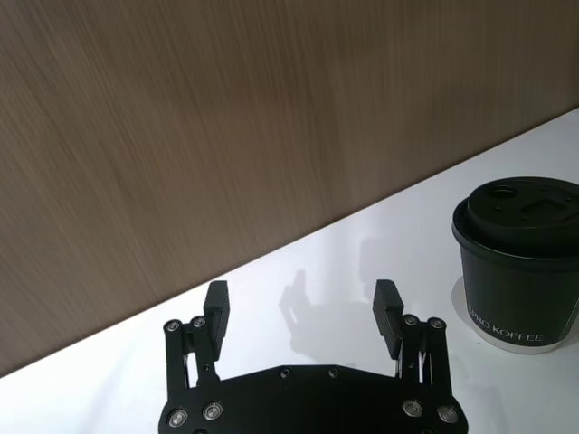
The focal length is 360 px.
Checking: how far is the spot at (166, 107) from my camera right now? About 31.8 centimetres.
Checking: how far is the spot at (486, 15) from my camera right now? About 44.6 centimetres.
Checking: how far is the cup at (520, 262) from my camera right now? About 19.8 centimetres.
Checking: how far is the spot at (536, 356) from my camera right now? About 24.2 centimetres.
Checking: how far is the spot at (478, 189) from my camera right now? About 24.2 centimetres.
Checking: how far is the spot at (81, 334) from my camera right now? About 36.4 centimetres.
